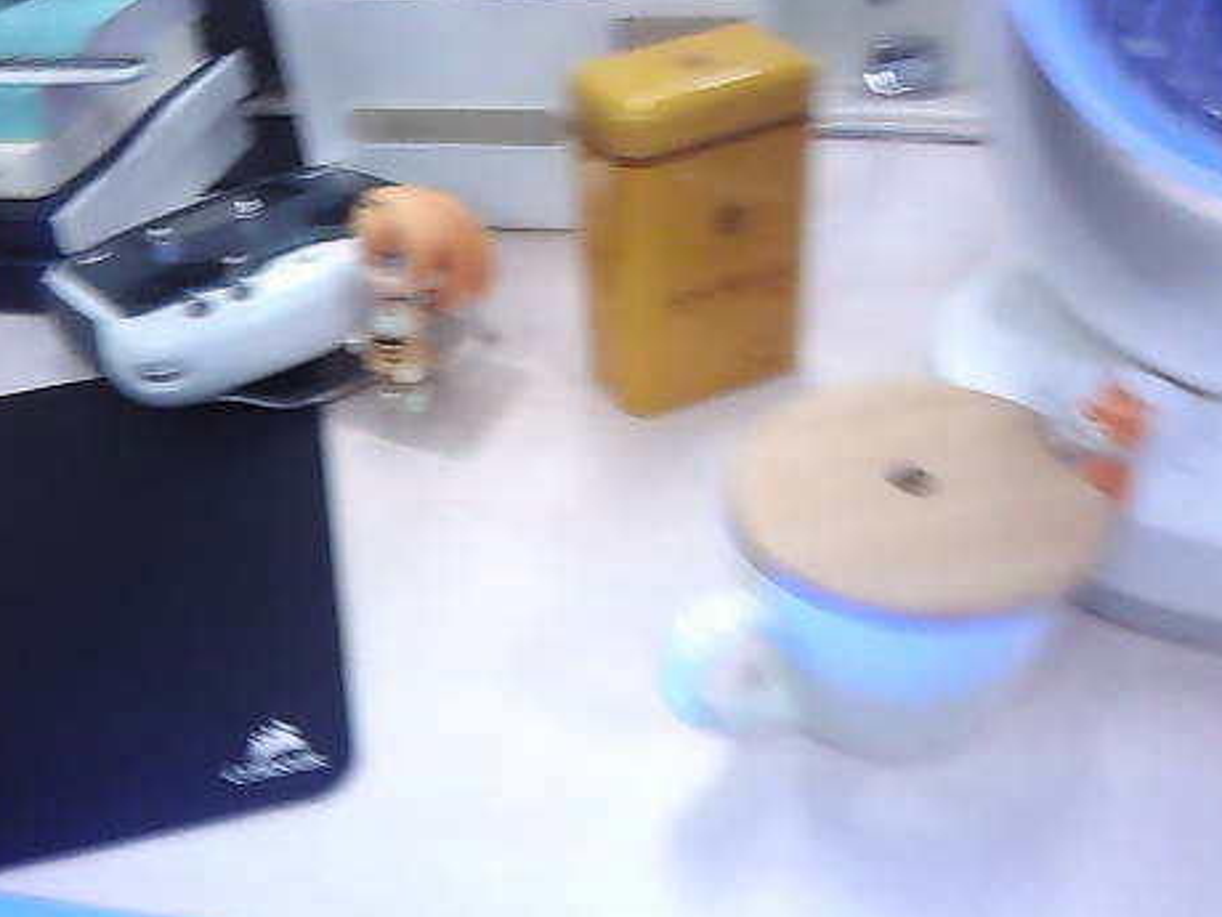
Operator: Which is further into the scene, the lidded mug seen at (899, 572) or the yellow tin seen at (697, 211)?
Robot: the yellow tin
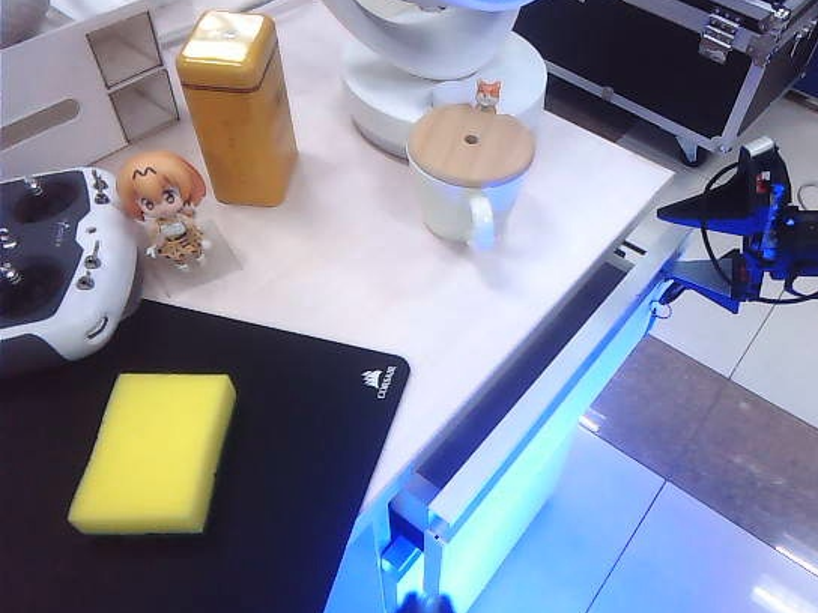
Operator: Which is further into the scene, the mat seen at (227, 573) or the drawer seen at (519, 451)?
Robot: the drawer
